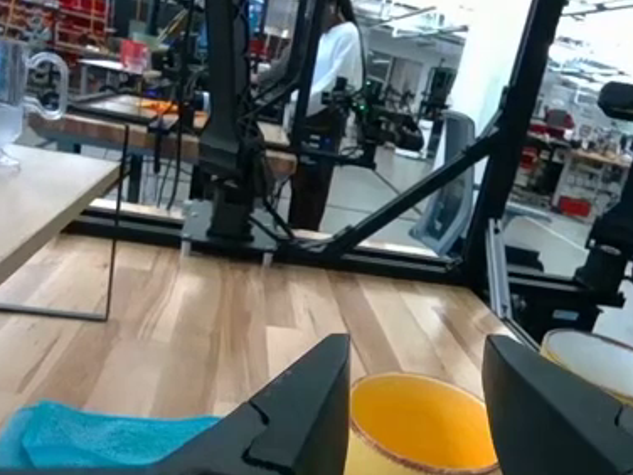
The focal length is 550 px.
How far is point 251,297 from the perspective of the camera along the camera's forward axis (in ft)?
2.125

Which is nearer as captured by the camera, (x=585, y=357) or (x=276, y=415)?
(x=276, y=415)

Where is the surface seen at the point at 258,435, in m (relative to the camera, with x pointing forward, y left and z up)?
(0.064, 0.007, -0.023)

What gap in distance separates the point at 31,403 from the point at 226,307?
0.781ft

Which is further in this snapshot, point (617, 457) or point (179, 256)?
point (179, 256)

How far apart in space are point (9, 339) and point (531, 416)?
490 mm

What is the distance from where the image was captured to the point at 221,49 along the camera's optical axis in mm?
680

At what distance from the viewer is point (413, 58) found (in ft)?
14.254

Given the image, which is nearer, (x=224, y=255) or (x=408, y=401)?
(x=408, y=401)

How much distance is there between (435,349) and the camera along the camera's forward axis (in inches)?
23.32

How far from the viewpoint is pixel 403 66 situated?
437.3 cm

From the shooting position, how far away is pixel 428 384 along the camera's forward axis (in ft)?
1.006

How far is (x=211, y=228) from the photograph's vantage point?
771mm

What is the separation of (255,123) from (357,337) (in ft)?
1.031

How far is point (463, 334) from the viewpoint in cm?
64.8

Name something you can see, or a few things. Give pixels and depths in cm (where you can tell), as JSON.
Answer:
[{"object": "orange mug", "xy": [414, 467], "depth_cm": 23.2}, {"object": "person", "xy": [335, 44]}]

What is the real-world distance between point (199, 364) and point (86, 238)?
1.101 ft

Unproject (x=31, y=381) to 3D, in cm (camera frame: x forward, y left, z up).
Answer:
(42.2, 21.0, -10.8)
